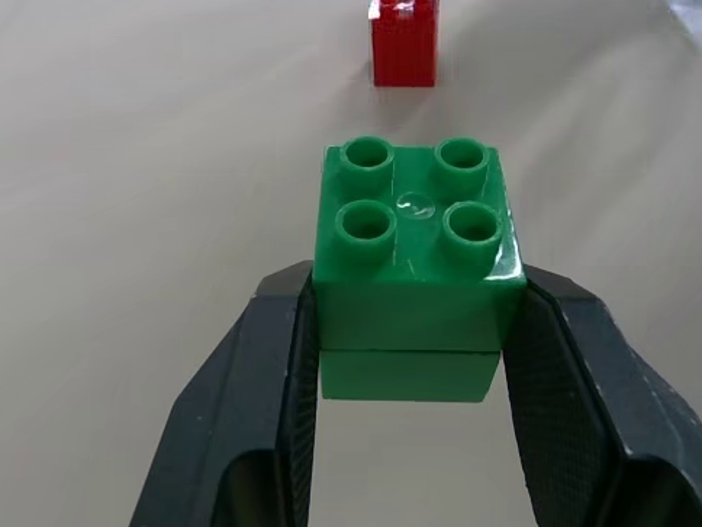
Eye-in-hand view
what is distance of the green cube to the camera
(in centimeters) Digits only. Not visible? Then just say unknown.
8.9

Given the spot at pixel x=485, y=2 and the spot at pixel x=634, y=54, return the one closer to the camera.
spot at pixel x=634, y=54

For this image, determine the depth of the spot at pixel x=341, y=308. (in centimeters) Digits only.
9.2

